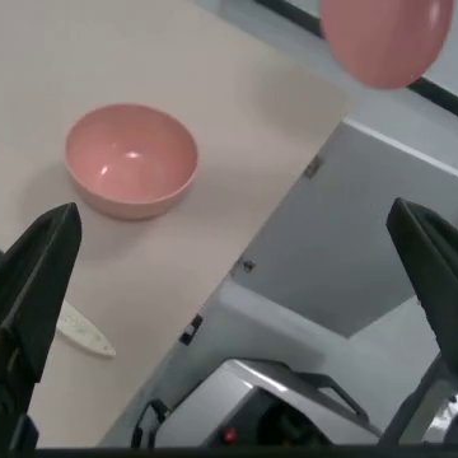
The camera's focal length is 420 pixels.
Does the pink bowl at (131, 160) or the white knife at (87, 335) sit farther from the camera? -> Of the pair the pink bowl at (131, 160) and the white knife at (87, 335), the one farther out is the pink bowl.
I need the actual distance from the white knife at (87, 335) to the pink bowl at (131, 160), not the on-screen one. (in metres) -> The 3D distance between the white knife at (87, 335) and the pink bowl at (131, 160) comes to 0.215 m.
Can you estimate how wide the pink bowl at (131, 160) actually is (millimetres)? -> The pink bowl at (131, 160) is approximately 141 mm in width.
